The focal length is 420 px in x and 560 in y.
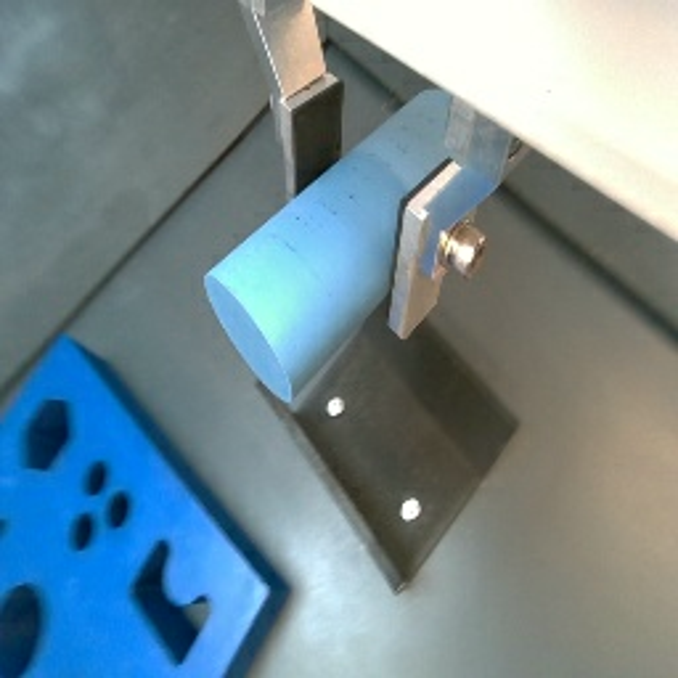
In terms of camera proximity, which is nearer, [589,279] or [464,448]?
[464,448]

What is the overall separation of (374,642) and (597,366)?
8.18 inches

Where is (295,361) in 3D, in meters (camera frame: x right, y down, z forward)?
(-0.010, 0.004, 0.118)

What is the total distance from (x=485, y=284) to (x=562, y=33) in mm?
274

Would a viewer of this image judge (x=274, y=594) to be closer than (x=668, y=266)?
Yes

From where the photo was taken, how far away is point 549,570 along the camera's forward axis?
25.8cm

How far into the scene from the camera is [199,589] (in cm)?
24.9

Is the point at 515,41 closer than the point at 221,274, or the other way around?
the point at 515,41

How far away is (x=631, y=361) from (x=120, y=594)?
35.8cm

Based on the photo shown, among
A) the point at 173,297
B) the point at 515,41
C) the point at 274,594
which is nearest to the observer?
the point at 515,41

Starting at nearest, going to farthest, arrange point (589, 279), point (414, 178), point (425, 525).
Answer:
point (414, 178), point (425, 525), point (589, 279)

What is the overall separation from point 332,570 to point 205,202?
280mm

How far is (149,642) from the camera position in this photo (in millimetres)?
245

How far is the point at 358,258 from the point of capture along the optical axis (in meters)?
0.13

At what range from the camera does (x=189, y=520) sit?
0.861 feet

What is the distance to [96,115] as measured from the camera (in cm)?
36.5

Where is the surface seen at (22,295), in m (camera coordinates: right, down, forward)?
(-0.279, -0.032, 0.371)

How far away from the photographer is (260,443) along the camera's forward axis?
0.32 meters

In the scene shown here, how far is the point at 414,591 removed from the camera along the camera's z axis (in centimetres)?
27.0

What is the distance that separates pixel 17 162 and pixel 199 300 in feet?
0.58

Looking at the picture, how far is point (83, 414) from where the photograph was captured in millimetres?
301

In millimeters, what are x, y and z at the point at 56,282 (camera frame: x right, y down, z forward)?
(-253, -42, 379)

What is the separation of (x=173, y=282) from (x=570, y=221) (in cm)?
33.6
